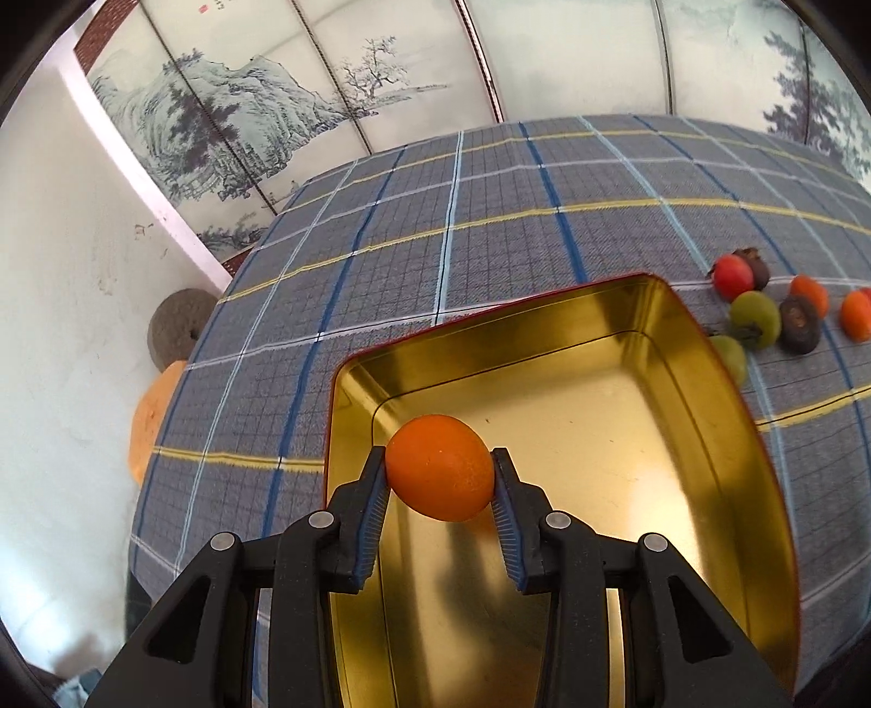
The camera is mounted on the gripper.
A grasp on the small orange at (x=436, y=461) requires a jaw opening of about 0.038 m.
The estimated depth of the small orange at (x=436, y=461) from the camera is 0.099 m.
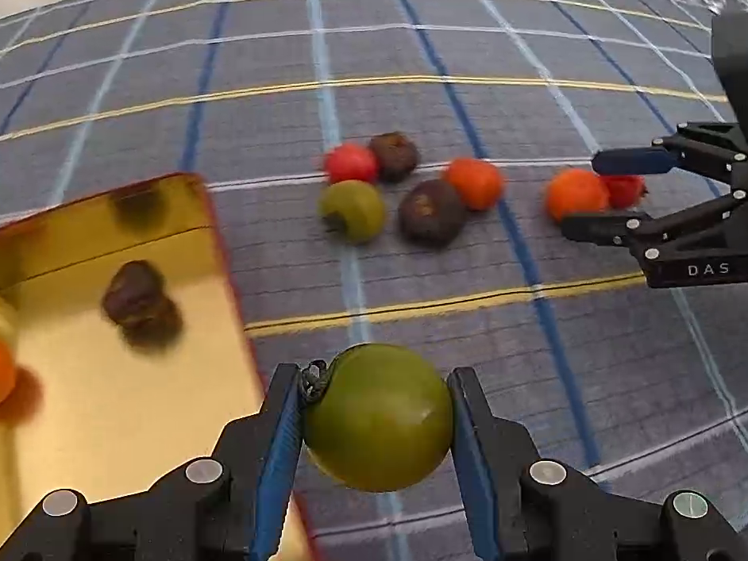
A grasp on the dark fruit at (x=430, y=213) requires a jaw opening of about 0.040 m.
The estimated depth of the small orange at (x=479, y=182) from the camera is 0.283 m.
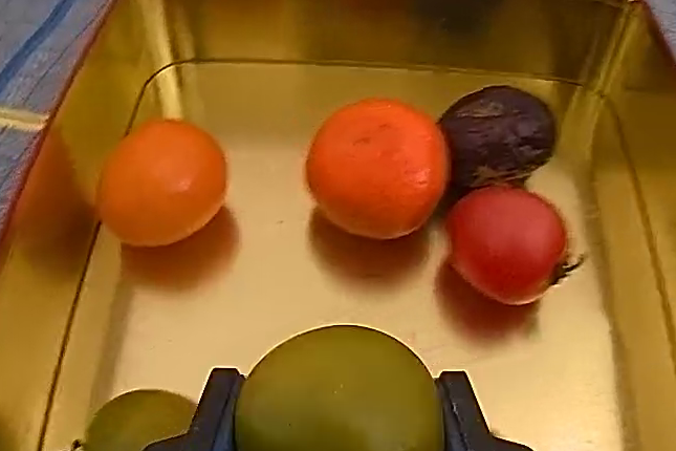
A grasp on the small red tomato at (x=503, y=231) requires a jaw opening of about 0.031 m.
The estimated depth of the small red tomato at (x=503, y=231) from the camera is 0.162 m.
